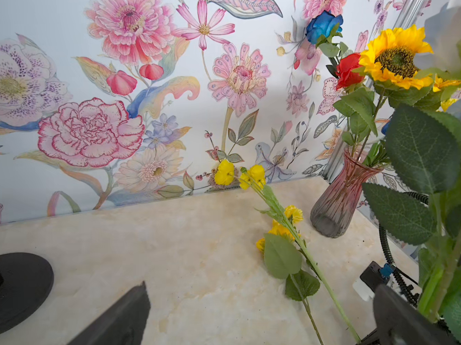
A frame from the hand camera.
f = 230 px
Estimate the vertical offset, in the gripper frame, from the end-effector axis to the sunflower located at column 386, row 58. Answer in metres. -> 0.074 m up
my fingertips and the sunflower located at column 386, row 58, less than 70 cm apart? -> Yep
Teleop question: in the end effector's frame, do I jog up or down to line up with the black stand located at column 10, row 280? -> Down
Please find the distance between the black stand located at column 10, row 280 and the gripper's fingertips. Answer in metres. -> Approximately 0.425 m
